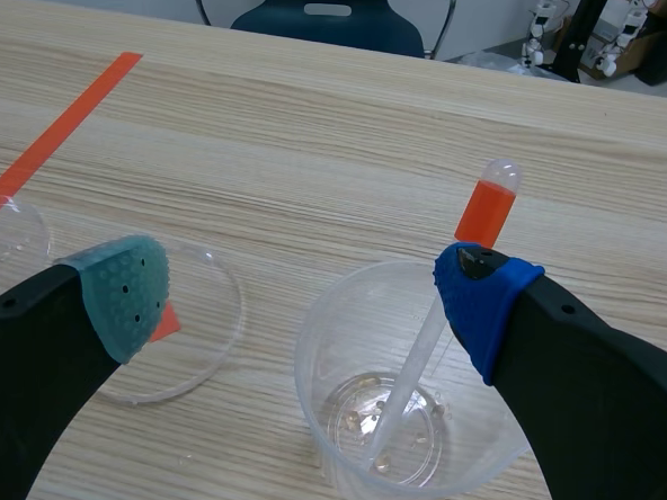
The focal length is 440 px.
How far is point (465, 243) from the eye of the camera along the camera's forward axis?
0.380ft

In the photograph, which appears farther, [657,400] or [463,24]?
[463,24]

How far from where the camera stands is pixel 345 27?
1.002m

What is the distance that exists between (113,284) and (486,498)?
190 mm

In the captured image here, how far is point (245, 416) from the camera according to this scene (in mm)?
219

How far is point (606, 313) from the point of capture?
25.6 cm

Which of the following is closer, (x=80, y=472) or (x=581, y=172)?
(x=80, y=472)

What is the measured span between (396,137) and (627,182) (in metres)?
0.175

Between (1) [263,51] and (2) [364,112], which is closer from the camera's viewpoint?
(2) [364,112]

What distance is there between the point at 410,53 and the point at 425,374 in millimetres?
903

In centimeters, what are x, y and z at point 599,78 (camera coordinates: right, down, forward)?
(102.1, -65.9, 164.1)

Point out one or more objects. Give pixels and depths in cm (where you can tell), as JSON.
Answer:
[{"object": "cup", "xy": [326, 429]}, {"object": "pipette", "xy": [486, 210], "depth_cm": 13.4}]

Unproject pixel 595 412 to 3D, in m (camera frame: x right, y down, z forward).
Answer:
(0.045, 0.028, 0.073)

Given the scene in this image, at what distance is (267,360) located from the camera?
0.236 metres

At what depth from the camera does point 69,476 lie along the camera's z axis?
20.2 centimetres

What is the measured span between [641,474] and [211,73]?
0.399m

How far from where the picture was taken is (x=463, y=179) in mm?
316

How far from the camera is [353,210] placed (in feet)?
0.975
